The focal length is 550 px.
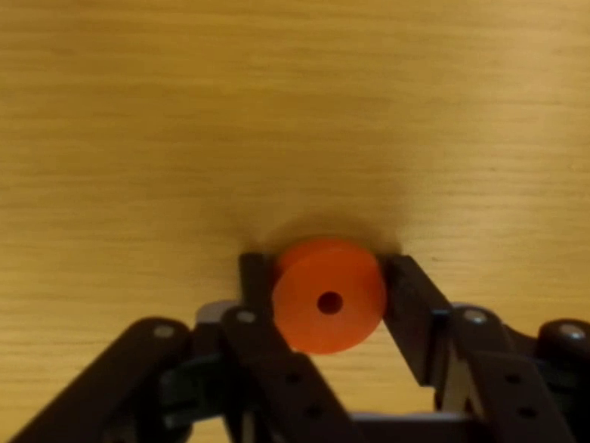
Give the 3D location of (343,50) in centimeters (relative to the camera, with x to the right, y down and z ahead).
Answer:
(1.3, -4.6, 15.1)

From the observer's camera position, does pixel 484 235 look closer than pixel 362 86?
No

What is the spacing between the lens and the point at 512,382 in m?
0.10

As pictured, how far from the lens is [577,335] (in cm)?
12.5

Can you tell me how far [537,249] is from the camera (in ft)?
0.61

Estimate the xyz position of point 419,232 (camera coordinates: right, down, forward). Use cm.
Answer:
(3.8, 0.3, 17.6)

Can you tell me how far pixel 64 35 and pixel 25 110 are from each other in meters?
0.02

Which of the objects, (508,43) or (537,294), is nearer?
(508,43)

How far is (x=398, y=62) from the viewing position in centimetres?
15.5

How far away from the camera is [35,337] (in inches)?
6.63

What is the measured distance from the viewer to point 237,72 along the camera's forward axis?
14.9 centimetres

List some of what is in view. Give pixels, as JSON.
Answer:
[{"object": "orange ring", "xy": [328, 330]}]

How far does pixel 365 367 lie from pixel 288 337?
0.04 m

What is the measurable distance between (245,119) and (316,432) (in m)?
0.09

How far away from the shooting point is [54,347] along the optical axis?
0.17m

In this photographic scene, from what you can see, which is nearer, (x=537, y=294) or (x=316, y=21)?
(x=316, y=21)

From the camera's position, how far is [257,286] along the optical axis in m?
0.14

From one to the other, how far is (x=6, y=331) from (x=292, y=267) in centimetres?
9.3
